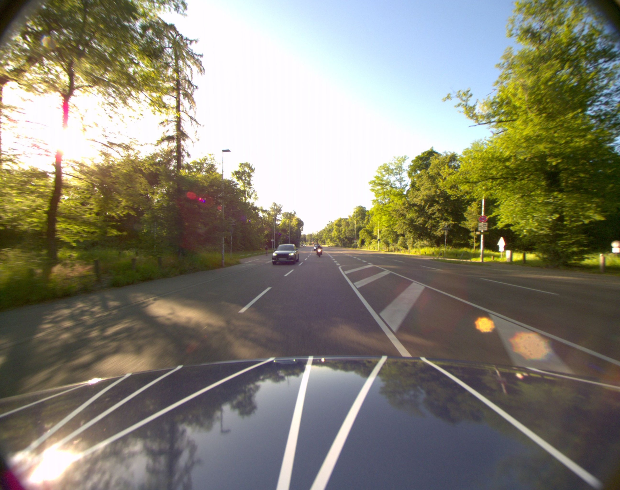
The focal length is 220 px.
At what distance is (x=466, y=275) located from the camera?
1084cm

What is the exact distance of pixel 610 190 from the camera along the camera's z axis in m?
12.2

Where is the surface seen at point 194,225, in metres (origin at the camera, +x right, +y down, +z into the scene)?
(-7.27, -1.38, 13.59)

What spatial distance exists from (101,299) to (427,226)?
39.9 metres

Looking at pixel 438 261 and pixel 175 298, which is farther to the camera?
pixel 438 261

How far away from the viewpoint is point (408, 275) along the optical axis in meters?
11.3

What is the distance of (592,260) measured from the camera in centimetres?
1479

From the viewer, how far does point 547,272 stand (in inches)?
476

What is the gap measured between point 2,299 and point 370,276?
11.9 metres

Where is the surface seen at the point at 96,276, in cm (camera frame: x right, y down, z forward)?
(-741, 99, 751)

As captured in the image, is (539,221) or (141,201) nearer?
(141,201)

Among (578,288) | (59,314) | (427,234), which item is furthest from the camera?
(427,234)

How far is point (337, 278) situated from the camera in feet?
35.3

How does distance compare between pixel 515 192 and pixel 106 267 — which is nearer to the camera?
pixel 106 267

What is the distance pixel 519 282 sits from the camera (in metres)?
8.97

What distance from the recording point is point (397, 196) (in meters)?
42.3

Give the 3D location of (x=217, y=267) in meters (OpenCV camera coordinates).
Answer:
(-6.69, 1.44, 15.49)

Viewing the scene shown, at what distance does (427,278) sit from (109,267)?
14063mm

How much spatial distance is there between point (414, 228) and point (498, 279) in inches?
1124

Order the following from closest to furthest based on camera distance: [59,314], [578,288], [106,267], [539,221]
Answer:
[59,314]
[578,288]
[106,267]
[539,221]

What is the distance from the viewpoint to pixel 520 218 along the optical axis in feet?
46.6

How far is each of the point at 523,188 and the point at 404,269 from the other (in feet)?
30.5

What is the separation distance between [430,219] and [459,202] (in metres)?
4.64
